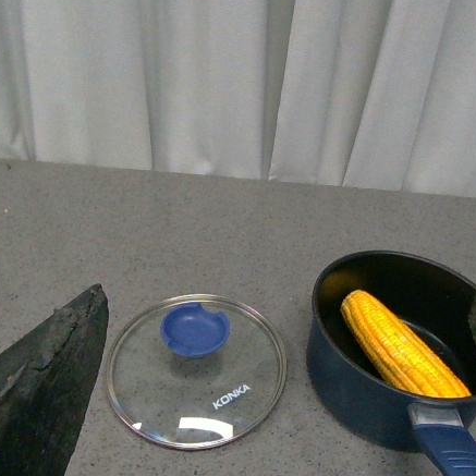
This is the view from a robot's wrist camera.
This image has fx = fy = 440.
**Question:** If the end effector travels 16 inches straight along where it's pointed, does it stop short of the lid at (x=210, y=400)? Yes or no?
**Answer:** No

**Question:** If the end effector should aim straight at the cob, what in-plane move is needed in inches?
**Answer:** 4.8 to the right / 8.4 down

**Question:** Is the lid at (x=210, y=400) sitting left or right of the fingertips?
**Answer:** left

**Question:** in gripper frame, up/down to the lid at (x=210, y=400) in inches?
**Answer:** 10.3 down

